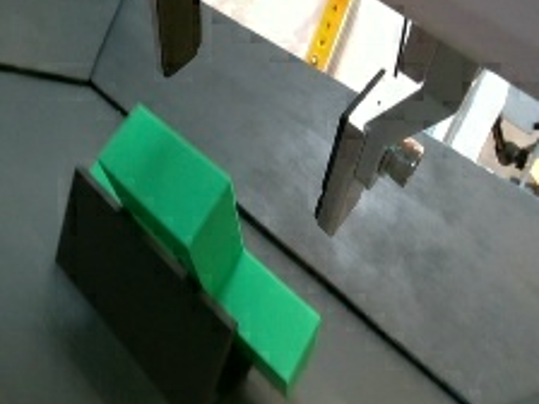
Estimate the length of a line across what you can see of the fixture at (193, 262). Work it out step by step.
Actual size ≈ 8.6 cm
Opposite edges: (111, 327), (240, 226)
Apparent size = √((240 - 111)² + (327 - 226)²) = 164 px
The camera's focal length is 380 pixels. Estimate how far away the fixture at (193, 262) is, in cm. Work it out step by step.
Distance = focal length · actual size / apparent size = 380 · 8.6 / 164 = 19.9 cm
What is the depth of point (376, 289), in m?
0.377
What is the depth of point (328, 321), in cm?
33.8
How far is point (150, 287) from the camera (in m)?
0.195
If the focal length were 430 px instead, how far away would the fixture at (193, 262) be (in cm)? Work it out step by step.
Distance = focal length · actual size / apparent size = 430 · 8.6 / 164 = 22.5 cm
